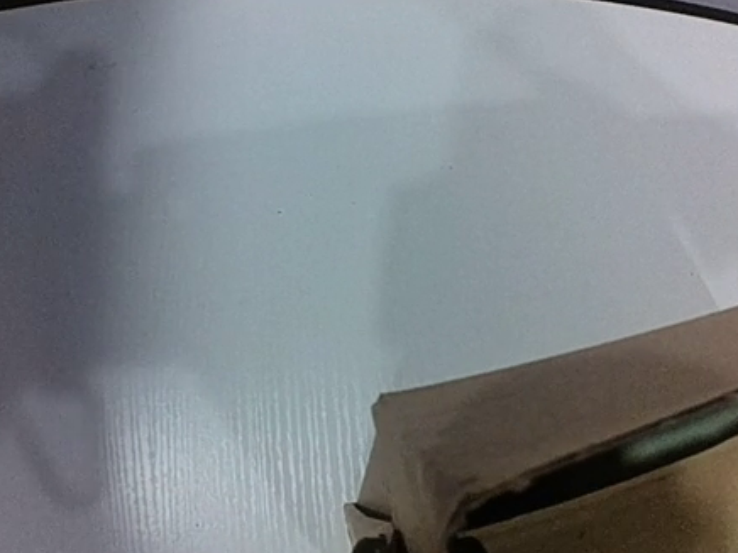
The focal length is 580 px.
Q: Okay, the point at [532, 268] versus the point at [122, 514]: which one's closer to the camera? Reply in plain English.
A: The closer one is the point at [122, 514].
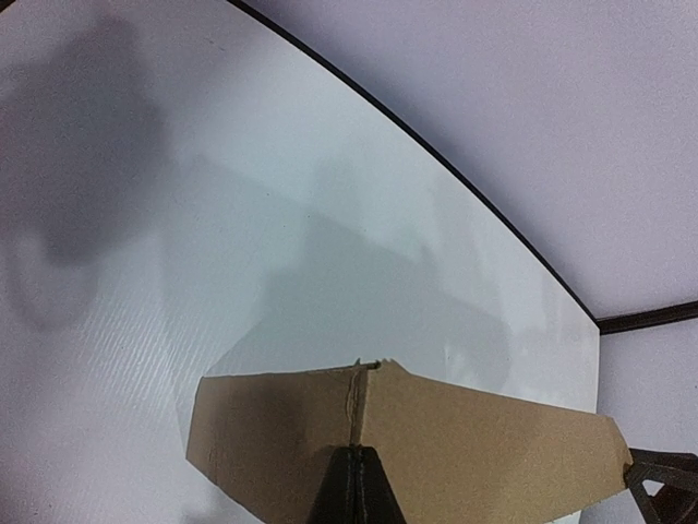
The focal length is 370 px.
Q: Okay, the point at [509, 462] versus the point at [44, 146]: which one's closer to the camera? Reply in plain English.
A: The closer one is the point at [509, 462].
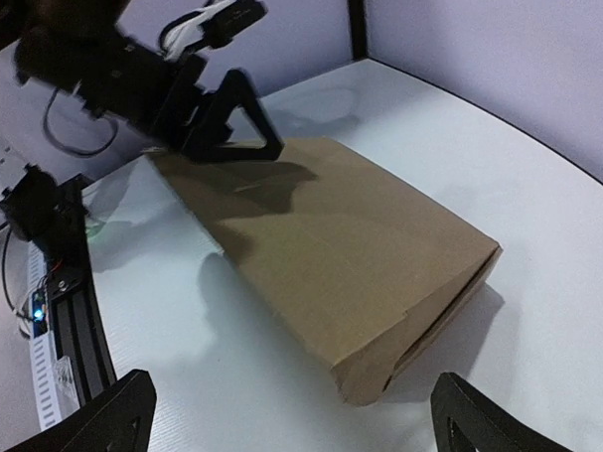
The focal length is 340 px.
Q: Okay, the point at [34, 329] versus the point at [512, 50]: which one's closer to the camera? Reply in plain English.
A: The closer one is the point at [34, 329].
